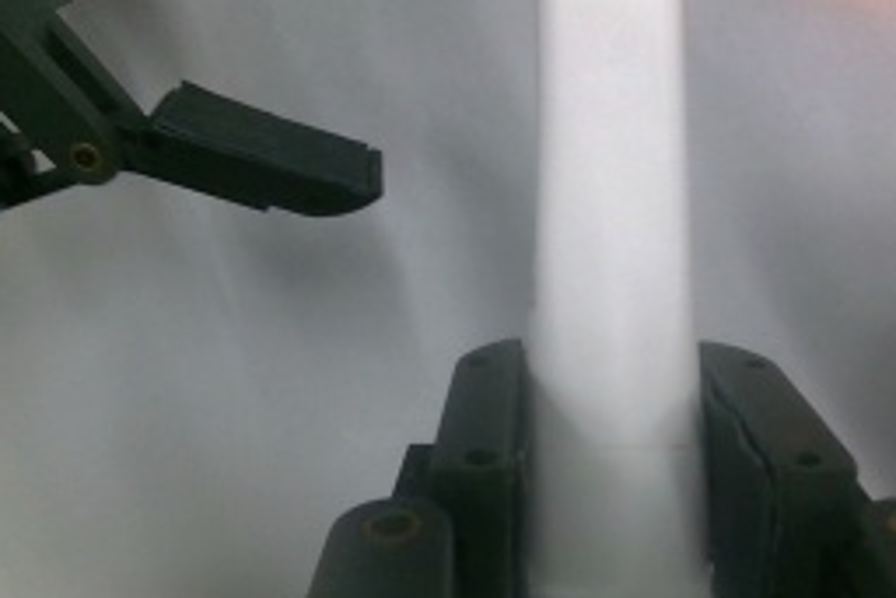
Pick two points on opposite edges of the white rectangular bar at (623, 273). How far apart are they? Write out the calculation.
Actual span ≈ 1.6 cm
Edge pixels: (538, 276), (689, 272)
Span in pixels = √((689 − 538)² + (276 − 272)²) = 151 px
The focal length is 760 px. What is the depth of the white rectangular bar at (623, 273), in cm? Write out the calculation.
Depth = focal length × actual span / span in pixels = 760 × 1.6 / 151 = 8.1 cm
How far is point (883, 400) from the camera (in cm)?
15.9
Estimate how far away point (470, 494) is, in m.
0.067
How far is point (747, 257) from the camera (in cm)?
16.9
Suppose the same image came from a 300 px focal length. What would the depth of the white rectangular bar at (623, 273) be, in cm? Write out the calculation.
Depth = focal length × actual span / span in pixels = 300 × 1.6 / 151 = 3.2 cm
